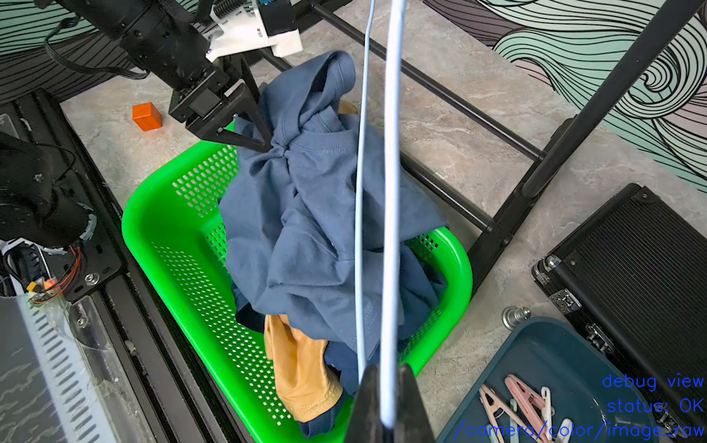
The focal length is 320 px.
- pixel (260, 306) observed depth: 32 cm
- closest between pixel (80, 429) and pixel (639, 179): Pixel (80, 429)
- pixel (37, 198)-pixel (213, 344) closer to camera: Pixel (213, 344)
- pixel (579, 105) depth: 57 cm
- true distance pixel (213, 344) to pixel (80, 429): 21 cm
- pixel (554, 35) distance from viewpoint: 54 cm
